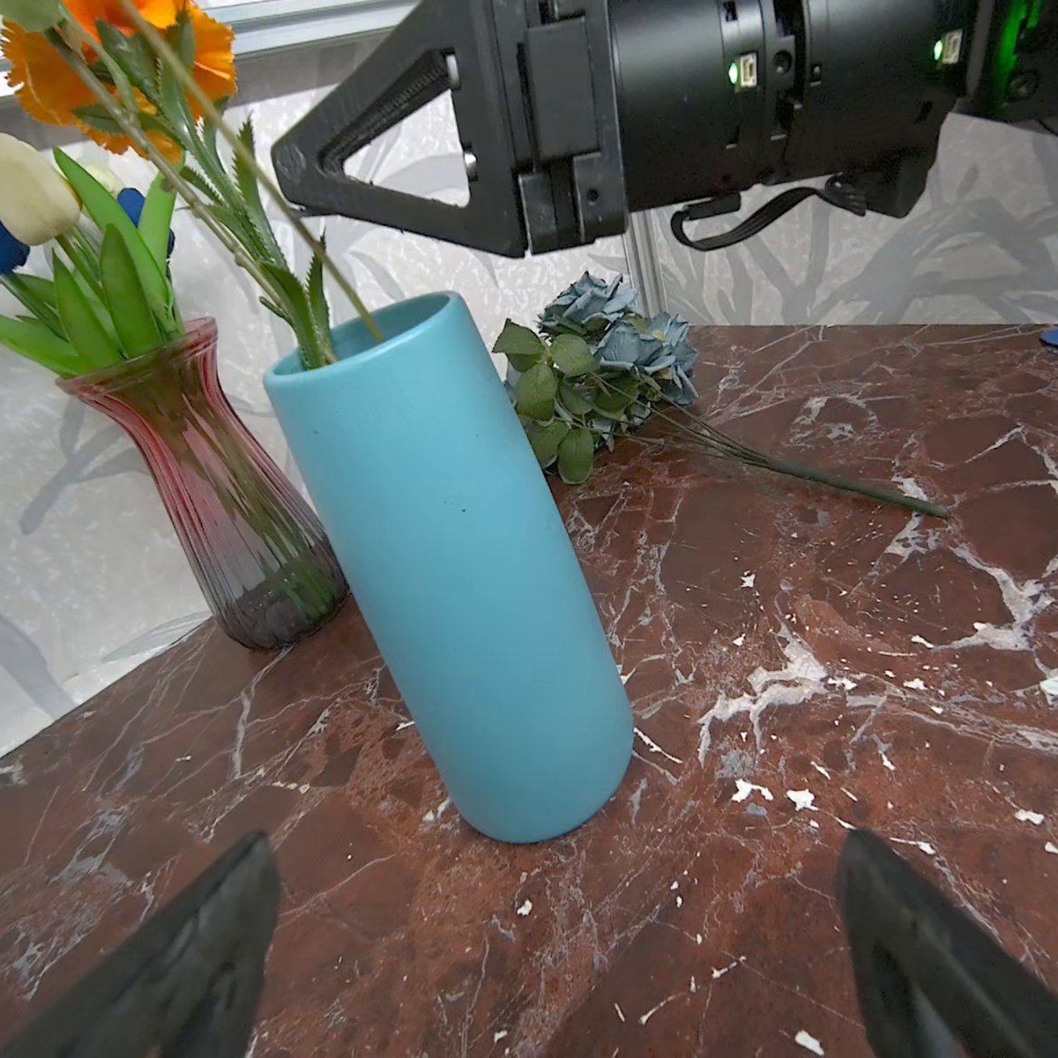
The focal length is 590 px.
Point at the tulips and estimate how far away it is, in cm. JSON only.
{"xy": [16, 197], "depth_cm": 28.9}
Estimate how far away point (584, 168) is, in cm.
15.7
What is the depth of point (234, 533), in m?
0.430
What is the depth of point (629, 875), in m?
0.255
